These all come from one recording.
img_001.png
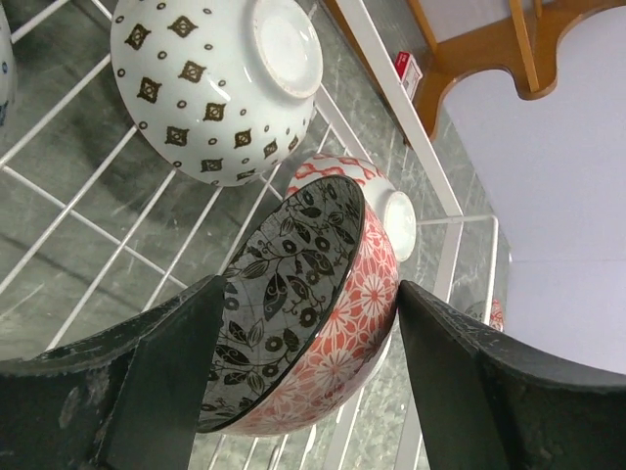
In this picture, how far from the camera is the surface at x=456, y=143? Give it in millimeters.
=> 683
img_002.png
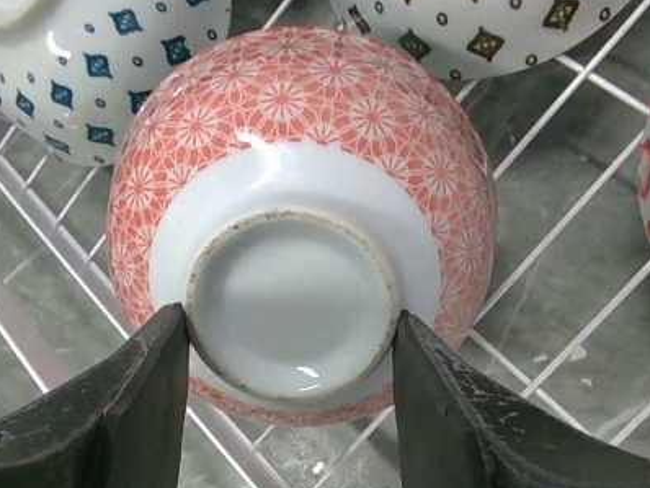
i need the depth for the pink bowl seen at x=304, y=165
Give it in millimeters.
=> 137
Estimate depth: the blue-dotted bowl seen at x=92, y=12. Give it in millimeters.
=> 219
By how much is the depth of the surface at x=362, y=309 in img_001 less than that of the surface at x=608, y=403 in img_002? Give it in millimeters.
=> 101
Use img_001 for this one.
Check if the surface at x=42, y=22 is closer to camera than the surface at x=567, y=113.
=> Yes.
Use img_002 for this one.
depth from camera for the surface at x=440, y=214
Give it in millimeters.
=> 147
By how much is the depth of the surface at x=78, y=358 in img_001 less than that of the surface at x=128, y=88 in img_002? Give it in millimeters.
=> 161
